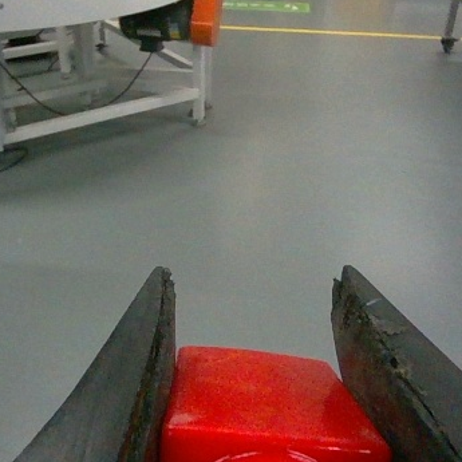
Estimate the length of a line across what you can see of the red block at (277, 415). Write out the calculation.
True size ≈ 3.1 cm
Endpoints: (162, 415), (368, 415)
Apparent size = 368 − 162 = 206 px
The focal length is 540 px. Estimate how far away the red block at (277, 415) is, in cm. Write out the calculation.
Distance = focal length × true size ÷ apparent size = 540 × 3.1 ÷ 206 = 8.1 cm
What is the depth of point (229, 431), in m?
0.073
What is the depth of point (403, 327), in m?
0.080
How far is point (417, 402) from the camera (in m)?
0.069
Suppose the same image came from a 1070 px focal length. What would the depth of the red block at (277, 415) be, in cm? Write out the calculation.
Distance = focal length × true size ÷ apparent size = 1070 × 3.1 ÷ 206 = 16.1 cm
